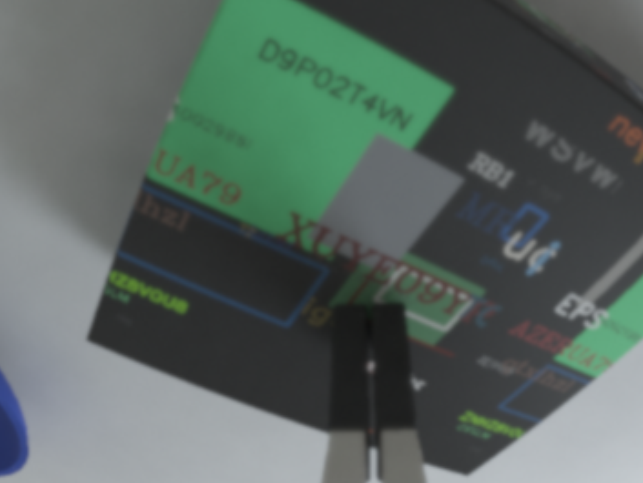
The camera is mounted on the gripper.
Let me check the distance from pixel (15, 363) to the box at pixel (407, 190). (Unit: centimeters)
Approximately 14.9 cm.
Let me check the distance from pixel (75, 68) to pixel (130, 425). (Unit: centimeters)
Approximately 12.7 cm.
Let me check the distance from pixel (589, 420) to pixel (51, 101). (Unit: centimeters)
Approximately 18.0 cm.
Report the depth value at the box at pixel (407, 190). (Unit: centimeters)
Around 9.5 cm.
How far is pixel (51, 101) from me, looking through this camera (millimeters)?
Roughly 118 mm from the viewpoint.
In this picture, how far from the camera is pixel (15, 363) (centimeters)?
17.6 cm, roughly.
